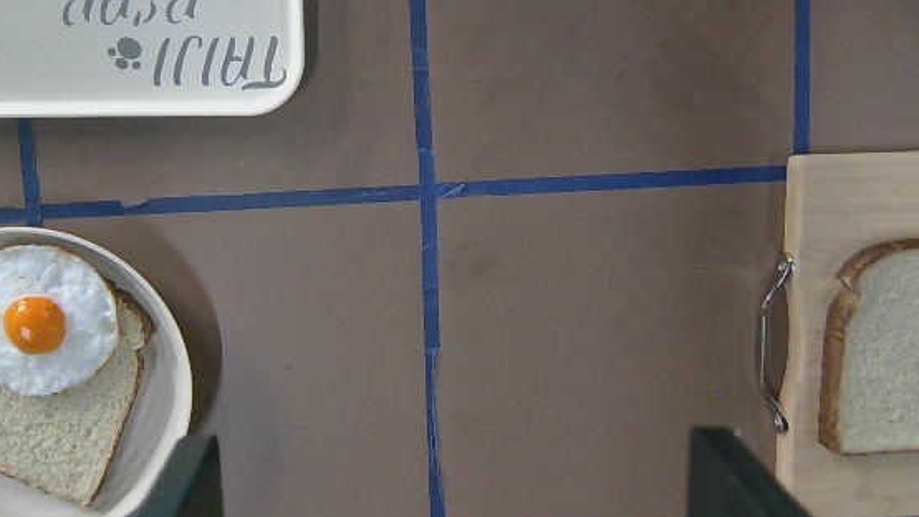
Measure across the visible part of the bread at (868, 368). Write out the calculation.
Actual size ~ 12.9 cm
Endpoints: (868, 247), (868, 453)
Size in pixels = 453 - 247 = 206 px
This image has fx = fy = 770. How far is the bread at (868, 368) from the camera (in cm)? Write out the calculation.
Depth = focal length * actual size / size in pixels = 770 * 12.9 / 206 = 48.2 cm
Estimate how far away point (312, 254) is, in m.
0.48
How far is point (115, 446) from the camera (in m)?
0.47
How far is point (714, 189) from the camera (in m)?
0.48
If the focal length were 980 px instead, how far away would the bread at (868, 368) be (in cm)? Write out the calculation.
Depth = focal length * actual size / size in pixels = 980 * 12.9 / 206 = 61.4 cm
